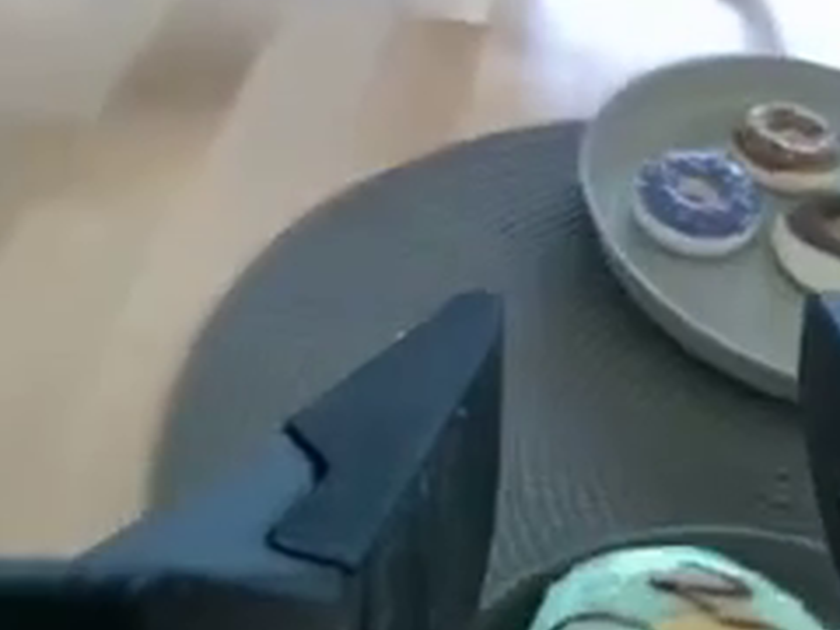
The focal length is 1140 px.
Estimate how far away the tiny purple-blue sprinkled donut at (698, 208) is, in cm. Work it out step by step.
Real size ≈ 5.0 cm
Opposite edges: (635, 204), (761, 204)
Apparent size = 761 - 635 = 126 px
Depth = focal length · real size / apparent size = 1140 · 5.0 / 126 = 45.2 cm
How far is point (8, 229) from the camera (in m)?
0.40
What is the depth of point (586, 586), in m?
0.28
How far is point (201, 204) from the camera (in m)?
0.42
